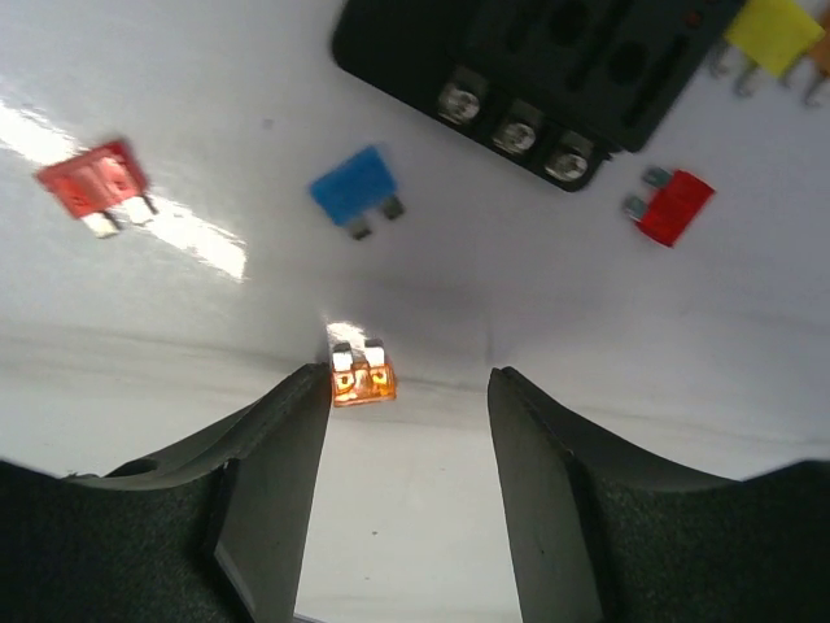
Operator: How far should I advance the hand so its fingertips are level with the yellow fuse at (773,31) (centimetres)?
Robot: 4.4 cm
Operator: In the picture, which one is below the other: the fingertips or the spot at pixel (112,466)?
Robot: the spot at pixel (112,466)
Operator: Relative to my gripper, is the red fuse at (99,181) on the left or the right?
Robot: left
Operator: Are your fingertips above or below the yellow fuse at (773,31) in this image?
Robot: below
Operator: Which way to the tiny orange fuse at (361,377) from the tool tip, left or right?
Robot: left
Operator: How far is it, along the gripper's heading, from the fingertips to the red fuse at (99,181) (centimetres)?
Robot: 1.5 cm
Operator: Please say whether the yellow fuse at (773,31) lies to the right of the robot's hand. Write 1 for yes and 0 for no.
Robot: 1
